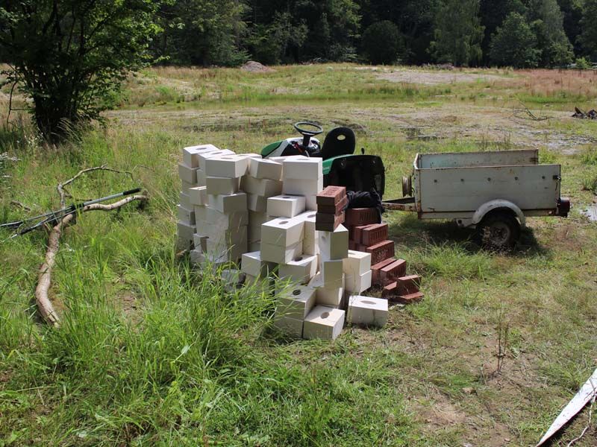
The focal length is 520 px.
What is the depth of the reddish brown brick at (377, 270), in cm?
460.5
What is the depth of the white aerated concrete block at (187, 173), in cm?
506.2
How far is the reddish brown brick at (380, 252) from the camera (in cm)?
486.5
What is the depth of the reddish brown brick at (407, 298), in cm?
444.1
